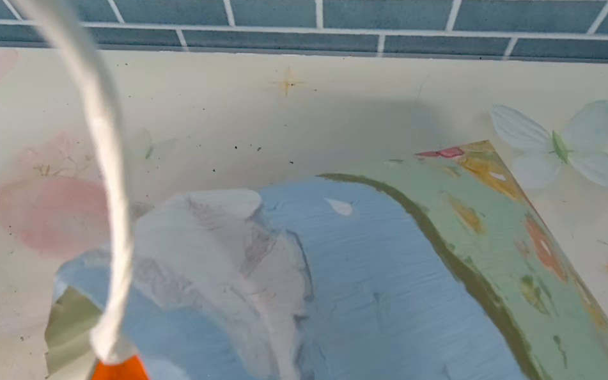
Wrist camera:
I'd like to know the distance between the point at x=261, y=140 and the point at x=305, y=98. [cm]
6.0 cm

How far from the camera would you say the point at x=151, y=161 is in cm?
42.0 cm

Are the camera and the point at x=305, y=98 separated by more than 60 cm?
no

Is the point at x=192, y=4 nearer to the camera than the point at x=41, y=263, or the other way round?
the point at x=41, y=263

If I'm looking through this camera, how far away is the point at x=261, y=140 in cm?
42.4 cm

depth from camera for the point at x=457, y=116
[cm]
42.1 cm

